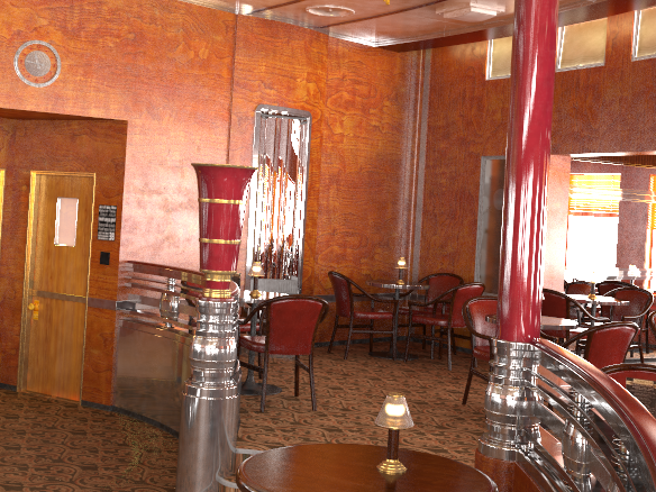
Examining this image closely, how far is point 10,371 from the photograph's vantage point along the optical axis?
29.7ft

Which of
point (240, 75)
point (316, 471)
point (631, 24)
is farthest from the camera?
point (240, 75)

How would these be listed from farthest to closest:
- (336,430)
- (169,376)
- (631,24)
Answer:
1. (631,24)
2. (169,376)
3. (336,430)

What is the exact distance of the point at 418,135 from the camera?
11066 mm

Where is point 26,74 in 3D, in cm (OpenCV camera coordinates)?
(-241, -137, 787)

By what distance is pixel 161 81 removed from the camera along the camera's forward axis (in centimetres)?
855

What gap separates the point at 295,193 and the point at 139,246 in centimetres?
189

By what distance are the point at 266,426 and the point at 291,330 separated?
0.74 meters

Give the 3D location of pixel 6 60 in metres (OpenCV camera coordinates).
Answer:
(-2.55, -1.47, 7.78)

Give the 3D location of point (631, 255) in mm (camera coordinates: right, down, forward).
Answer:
(3139, 95, 10346)

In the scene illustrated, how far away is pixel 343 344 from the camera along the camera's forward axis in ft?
34.3

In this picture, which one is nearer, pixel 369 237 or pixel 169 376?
pixel 169 376

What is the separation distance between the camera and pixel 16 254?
9.04 metres

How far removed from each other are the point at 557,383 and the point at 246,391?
144 inches

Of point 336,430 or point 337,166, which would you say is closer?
point 336,430

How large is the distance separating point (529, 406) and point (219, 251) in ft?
6.45

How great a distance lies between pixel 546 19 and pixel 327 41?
5555 millimetres

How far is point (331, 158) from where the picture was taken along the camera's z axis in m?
10.1

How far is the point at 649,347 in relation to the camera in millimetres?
10556

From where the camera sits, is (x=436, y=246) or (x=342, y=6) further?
(x=436, y=246)

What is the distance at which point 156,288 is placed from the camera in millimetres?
8124

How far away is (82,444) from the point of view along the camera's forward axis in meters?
7.29

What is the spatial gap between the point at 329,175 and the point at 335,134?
0.43 m
